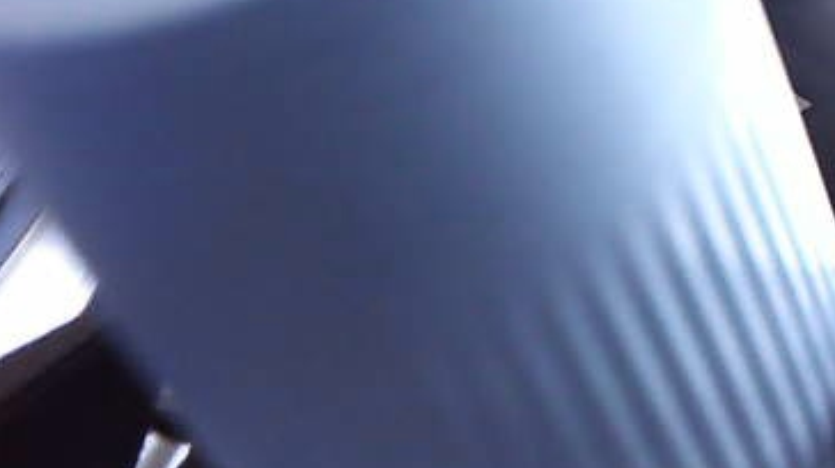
Question: How far left or right, up or down, and forward or back must the fingertips move to reach the pale blue cup at (416, 141)?
Answer: Left: 7 millimeters, up: 43 millimeters and back: 47 millimeters

